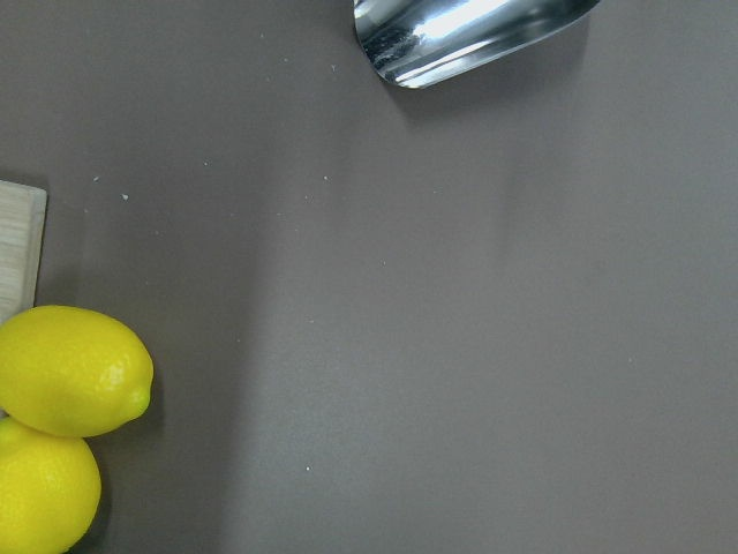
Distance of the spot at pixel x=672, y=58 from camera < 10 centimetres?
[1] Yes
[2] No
[2] No
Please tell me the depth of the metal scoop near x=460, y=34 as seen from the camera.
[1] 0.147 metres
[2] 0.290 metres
[2] 0.290 metres
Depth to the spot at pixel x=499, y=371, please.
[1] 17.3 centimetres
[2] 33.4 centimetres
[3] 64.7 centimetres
[2] 33.4 centimetres
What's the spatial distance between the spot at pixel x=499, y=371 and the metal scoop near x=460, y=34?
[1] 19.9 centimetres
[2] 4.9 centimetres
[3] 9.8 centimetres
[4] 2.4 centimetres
[1] 19.9 centimetres
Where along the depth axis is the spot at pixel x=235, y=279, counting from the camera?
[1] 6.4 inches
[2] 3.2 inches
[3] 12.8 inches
[3] 12.8 inches
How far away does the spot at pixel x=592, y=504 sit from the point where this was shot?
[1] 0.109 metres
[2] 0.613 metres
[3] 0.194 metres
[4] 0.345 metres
[4] 0.345 metres
